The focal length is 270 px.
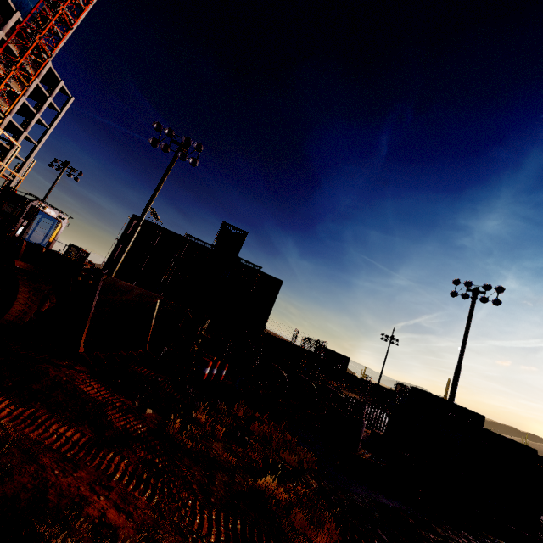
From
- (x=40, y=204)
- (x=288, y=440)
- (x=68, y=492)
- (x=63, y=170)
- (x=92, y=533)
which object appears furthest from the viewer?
(x=63, y=170)

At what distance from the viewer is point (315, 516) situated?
546 centimetres

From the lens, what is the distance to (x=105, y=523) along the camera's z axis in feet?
11.0

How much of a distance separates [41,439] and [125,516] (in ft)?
6.84

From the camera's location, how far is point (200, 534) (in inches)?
154

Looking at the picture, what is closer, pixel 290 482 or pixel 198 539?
pixel 198 539

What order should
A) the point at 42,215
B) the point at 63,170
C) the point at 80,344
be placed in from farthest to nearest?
the point at 63,170 → the point at 42,215 → the point at 80,344

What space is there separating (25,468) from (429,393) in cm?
1368

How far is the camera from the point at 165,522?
390 centimetres

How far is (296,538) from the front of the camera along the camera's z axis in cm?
462

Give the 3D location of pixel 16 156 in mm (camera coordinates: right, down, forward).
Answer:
(-46337, -20894, 49344)

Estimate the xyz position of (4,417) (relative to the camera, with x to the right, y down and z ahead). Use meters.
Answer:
(-4.60, 2.51, 4.68)

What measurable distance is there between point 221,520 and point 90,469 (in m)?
2.23

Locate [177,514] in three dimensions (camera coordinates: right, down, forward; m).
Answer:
(-1.42, 3.67, 4.10)

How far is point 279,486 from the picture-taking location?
615 cm

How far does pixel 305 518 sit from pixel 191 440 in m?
2.89

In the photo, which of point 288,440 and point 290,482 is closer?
point 290,482

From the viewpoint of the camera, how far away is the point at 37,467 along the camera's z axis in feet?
12.6

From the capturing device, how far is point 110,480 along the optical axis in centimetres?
425

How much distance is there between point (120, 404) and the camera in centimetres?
657

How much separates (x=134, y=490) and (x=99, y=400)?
2930mm

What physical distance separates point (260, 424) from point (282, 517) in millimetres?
4699

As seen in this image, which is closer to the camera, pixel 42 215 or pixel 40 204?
pixel 40 204
